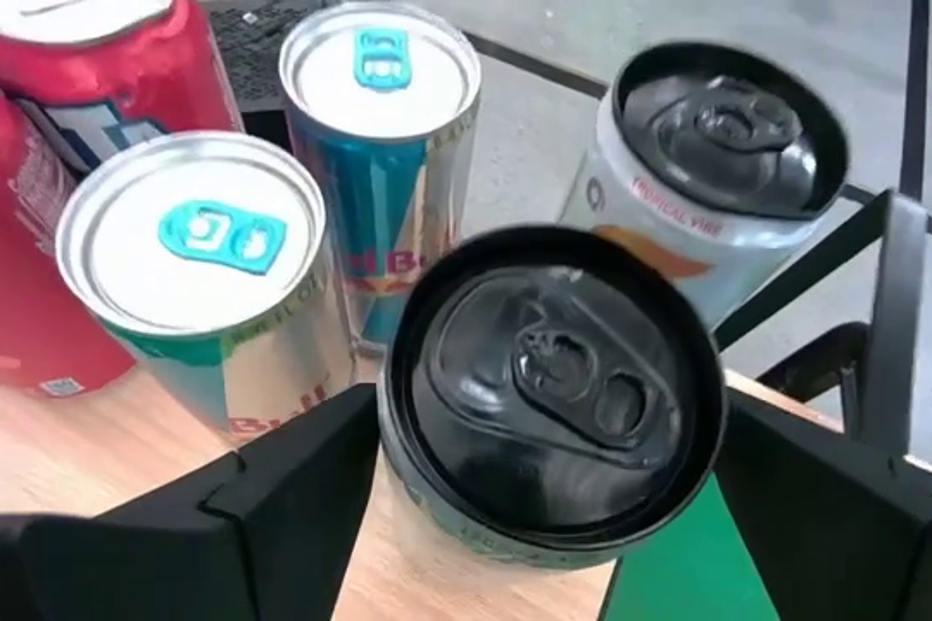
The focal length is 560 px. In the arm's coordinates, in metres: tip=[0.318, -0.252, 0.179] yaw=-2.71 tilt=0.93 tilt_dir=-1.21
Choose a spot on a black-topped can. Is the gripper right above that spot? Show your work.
Black-topped can: at (551, 406)
Spot straight below the gripper: (546, 407)
Offset right in the picture: about -0.003 m
Offset up in the picture: about -0.009 m
Picture right, in the arm's axes = (cos(yaw), sin(yaw)) = (cos(-2.71), sin(-2.71)) = (-0.908, -0.418)
Picture up, in the arm's axes = (-sin(yaw), cos(yaw)) = (0.418, -0.908)
Move = offset right * picture right + offset up * picture up = -0.003 * (-0.908, -0.418) + (-0.009) * (0.418, -0.908) = (-0.001, 0.009) m
Target = tip + move = (0.318, -0.252) + (-0.001, 0.009) = (0.317, -0.243) m
Length of the move = sqrt((-0.001)^2 + 0.009^2) = 0.009 m
Lined up (within 0.02 m)? 0.009 < 0.02, so yes
